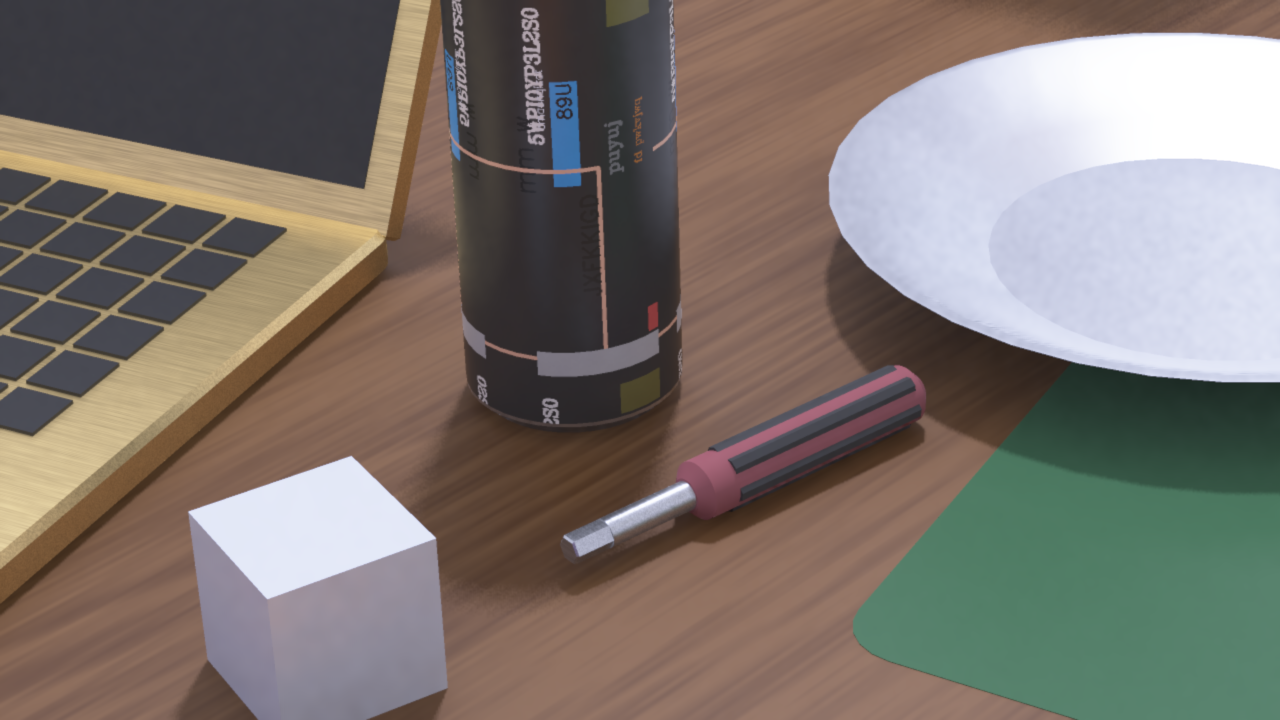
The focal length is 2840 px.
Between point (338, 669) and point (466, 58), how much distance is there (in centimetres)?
14.5

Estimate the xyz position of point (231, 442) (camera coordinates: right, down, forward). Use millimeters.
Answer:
(-98, 20, 681)

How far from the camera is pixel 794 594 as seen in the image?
62.0 centimetres

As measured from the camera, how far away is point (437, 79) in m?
0.856

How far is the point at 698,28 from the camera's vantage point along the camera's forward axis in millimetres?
883

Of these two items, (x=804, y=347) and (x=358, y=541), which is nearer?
(x=358, y=541)

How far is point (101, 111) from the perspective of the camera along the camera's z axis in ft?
2.565

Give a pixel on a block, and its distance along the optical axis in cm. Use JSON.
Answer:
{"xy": [320, 597], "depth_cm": 56.6}

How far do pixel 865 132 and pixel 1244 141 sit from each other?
0.110m

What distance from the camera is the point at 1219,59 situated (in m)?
0.806

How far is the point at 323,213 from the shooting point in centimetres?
75.4

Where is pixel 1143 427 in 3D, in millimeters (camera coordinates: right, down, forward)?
(119, 16, 674)

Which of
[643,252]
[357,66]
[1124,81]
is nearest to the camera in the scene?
[643,252]

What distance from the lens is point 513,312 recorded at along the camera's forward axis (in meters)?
0.662

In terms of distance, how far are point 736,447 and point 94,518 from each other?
14.7cm

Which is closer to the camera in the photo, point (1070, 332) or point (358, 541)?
point (358, 541)

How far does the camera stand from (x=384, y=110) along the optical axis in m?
0.748

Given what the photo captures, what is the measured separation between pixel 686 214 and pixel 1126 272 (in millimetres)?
122
